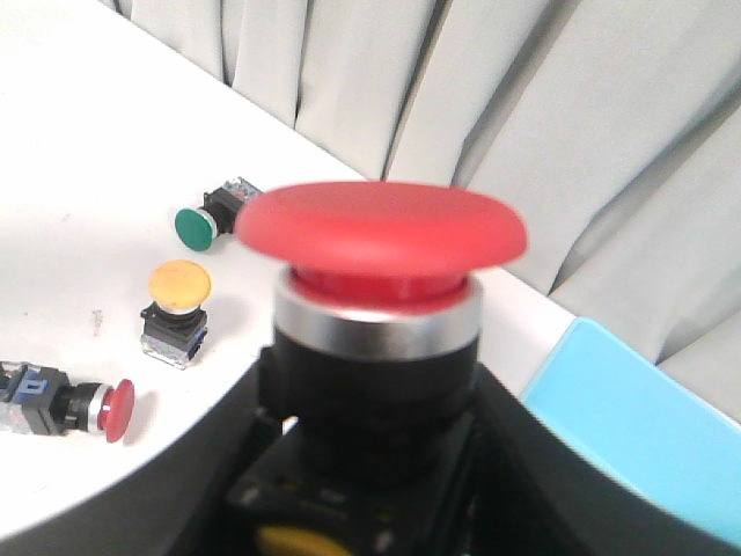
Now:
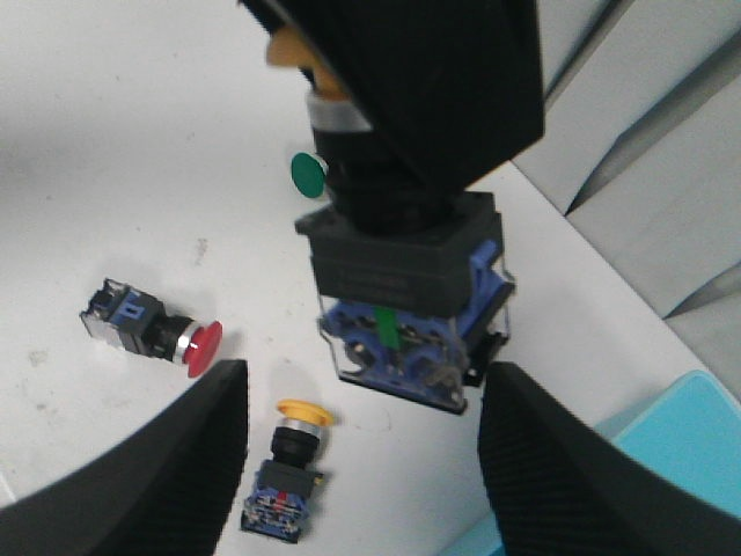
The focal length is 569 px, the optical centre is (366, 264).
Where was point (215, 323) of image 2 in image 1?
[125, 381]
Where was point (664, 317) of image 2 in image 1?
[547, 294]
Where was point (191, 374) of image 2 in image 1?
[110, 439]
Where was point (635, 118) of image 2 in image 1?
[472, 123]
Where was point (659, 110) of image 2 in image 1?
[489, 113]
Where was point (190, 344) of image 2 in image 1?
[102, 407]
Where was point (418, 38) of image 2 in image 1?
moved
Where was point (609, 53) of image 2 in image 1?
[437, 73]
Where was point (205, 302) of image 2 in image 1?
[112, 370]
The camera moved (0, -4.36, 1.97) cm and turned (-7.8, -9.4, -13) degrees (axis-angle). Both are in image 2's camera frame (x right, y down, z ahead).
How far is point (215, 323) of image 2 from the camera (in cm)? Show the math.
Same point in image 1: (125, 381)
Lens distortion: small
Without the rotation = (125, 381) rotated by (7.8, 9.4, 13) degrees = (220, 255)
Parallax in y = 255 - 323 = -68 px
Pixels from centre = 255 - 264 = -9 px
Depth = (focal length · move down - pixels from centre · move ahead) / parallax = (569 · (-4.36) - (-9) · 1.97) / (-68) = (-2480.84 - (-17.73)) / (-68) = -2463.11 / (-68) = 36.2 cm
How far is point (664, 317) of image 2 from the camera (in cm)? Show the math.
Same point in image 1: (547, 294)
Lens distortion: small
Without the rotation = (547, 294) rotated by (7.8, 9.4, 13) degrees = (652, 270)
Parallax in y = 270 - 317 = -47 px
Pixels from centre = 270 - 264 = 6 px
Depth = (focal length · move down - pixels from centre · move ahead) / parallax = (569 · (-4.36) - 6 · 1.97) / (-47) = (-2480.84 - 11.82) / (-47) = -2492.66 / (-47) = 53.0 cm
